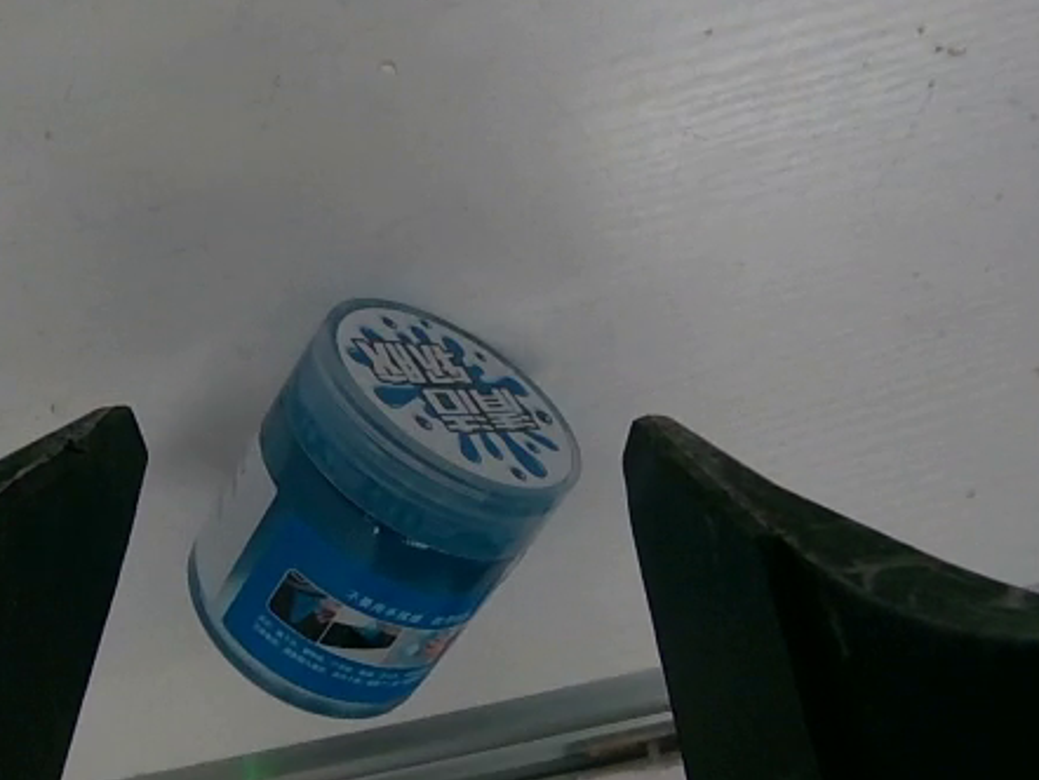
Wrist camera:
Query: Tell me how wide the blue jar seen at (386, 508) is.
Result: 0.06 metres
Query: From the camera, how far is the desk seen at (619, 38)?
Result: 0.20 metres
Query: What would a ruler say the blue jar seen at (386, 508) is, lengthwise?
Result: 0.09 metres
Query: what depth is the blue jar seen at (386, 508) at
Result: 0.17 metres
